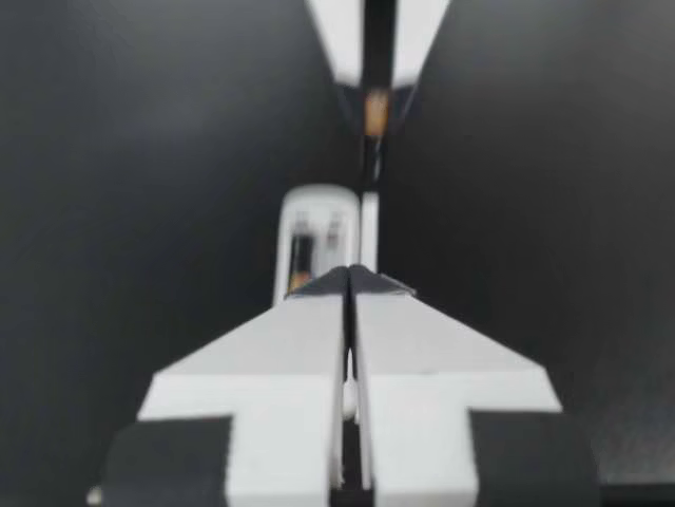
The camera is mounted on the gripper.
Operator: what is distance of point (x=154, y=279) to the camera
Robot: 0.399 meters
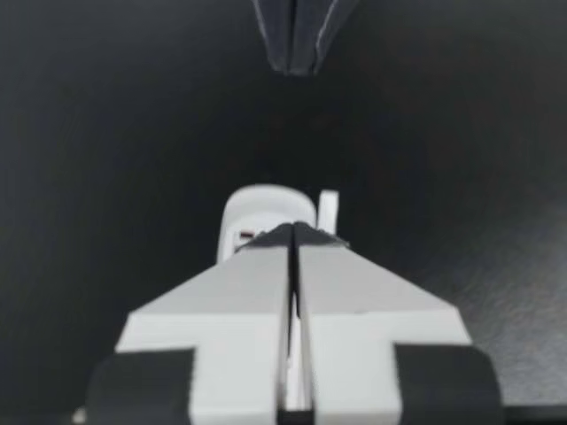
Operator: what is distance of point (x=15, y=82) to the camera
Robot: 0.312 meters
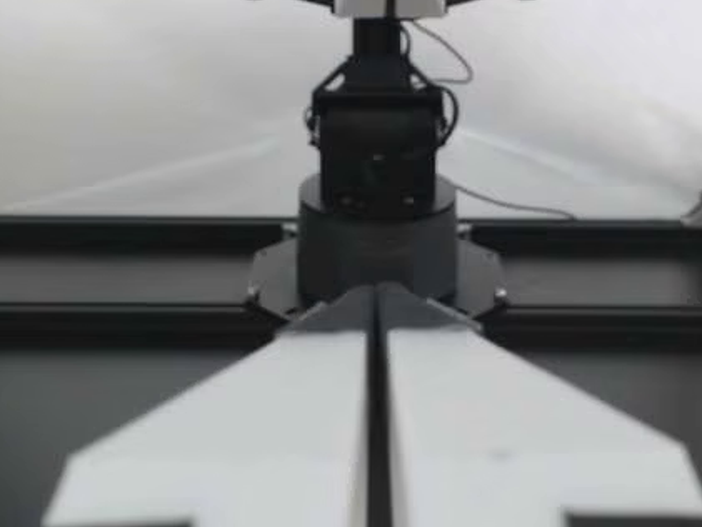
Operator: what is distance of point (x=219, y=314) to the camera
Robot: 0.786 meters
